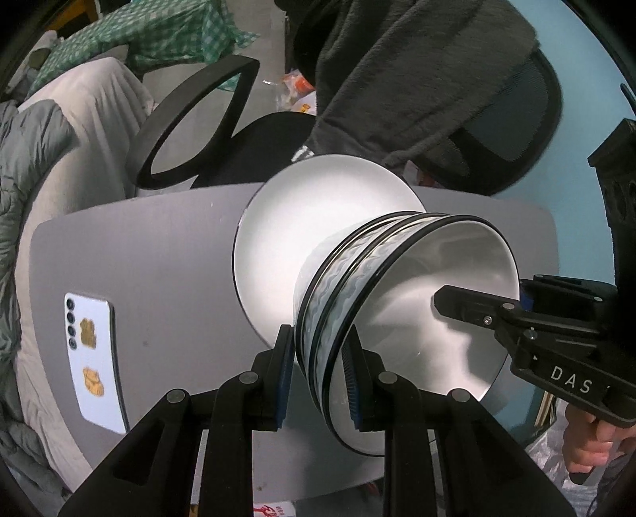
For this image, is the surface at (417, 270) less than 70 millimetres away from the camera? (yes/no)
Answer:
no
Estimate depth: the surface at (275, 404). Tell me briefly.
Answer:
About 70 millimetres.
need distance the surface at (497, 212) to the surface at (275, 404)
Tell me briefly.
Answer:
approx 389 millimetres
